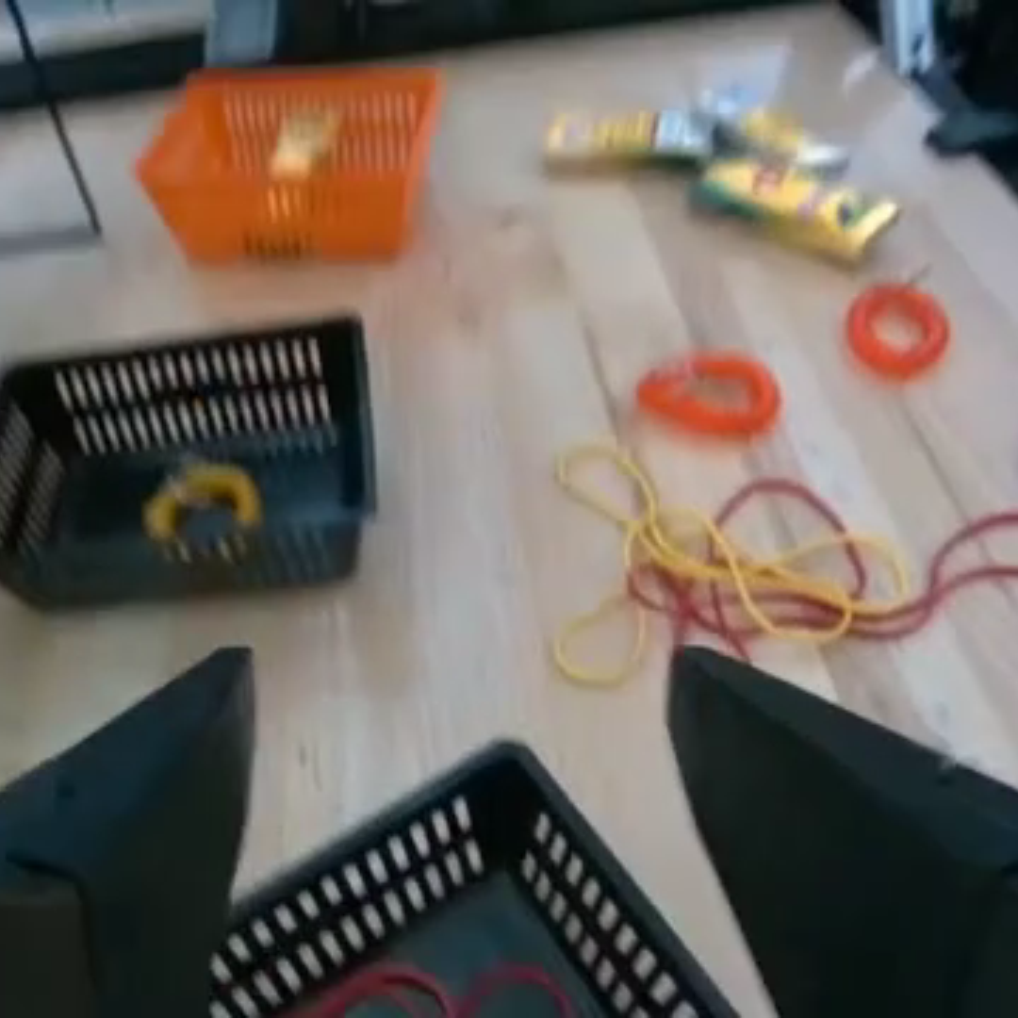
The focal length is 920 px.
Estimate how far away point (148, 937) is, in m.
0.071
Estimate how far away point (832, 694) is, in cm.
31.1
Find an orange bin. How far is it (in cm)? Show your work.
Pixel: (238, 213)
Opposite edges: (137, 167), (425, 163)
Span in pixels = √((425 - 137)² + (167 - 163)²) = 288 px
Physical span ≈ 15.6 cm
Depth = focal length × physical span / span in pixels = 920 × 15.6 / 288 = 49.8 cm
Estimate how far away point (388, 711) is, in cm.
32.6
